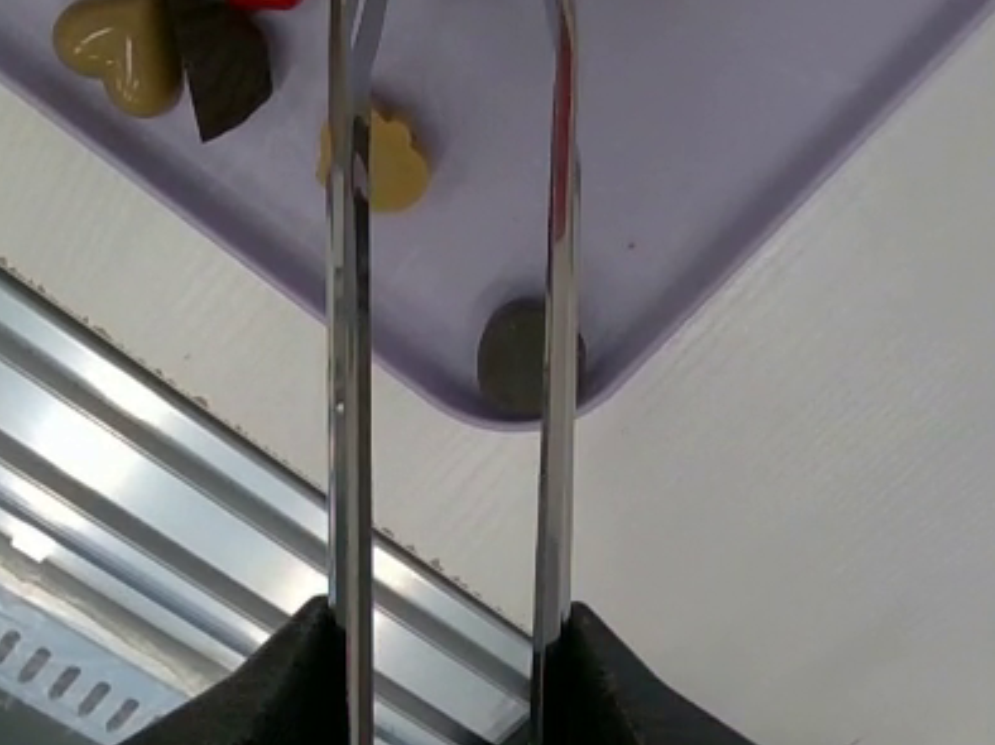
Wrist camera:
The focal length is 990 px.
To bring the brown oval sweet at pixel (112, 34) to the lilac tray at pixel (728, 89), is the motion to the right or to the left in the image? right
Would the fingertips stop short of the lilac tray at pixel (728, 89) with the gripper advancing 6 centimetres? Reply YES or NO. YES
